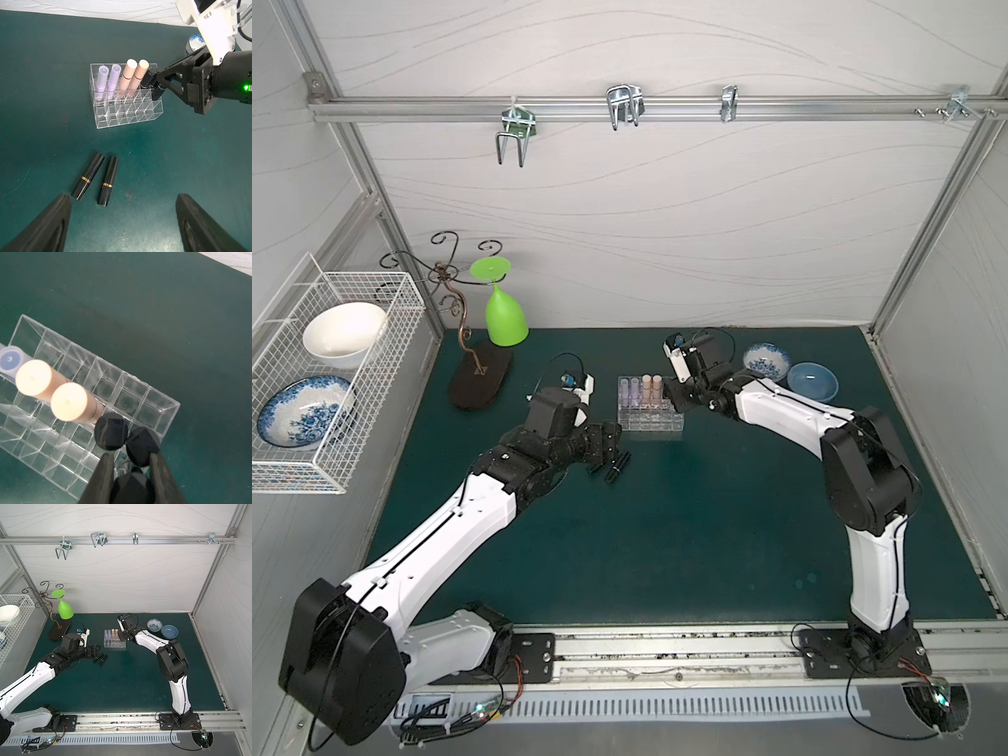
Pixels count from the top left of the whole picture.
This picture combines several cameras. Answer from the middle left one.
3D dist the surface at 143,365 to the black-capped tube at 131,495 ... 15.3 cm
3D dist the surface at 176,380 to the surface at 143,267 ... 16.7 cm
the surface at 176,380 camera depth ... 20.9 cm
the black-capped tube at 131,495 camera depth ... 7.1 cm
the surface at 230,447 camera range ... 19.2 cm
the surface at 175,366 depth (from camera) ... 21.3 cm
